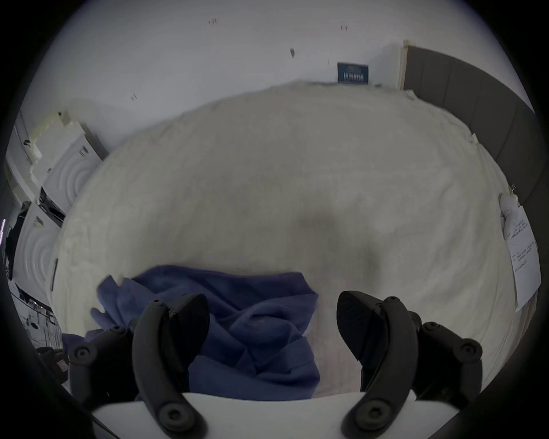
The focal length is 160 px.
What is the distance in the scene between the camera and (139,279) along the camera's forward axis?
16.4cm

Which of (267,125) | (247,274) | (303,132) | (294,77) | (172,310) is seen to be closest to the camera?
(172,310)

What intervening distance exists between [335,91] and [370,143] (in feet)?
1.319

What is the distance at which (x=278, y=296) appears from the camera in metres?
0.138

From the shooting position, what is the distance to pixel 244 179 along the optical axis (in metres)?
0.230

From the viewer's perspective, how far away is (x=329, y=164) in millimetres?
220

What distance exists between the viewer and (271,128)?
0.309m

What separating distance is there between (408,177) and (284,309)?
0.814ft

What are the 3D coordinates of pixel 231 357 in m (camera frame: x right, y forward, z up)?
(-0.027, 0.076, -0.087)

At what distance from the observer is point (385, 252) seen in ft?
0.472

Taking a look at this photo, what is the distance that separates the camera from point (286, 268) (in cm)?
15.5

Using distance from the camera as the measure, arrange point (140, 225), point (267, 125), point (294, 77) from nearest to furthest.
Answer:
point (140, 225)
point (267, 125)
point (294, 77)

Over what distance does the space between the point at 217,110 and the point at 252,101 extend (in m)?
0.141

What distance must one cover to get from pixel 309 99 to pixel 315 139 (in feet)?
0.903

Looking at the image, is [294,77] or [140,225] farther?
[294,77]

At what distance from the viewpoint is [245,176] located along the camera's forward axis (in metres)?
0.234

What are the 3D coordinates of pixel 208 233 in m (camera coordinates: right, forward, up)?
(-0.082, 0.190, -0.017)

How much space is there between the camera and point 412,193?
17.1cm

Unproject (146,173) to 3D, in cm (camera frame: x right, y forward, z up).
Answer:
(-32.2, 31.5, 11.6)

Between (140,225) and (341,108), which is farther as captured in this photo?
(341,108)

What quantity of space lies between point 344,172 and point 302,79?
2.560ft

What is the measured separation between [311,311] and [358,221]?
11.0 centimetres

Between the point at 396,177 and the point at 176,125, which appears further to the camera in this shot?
the point at 176,125
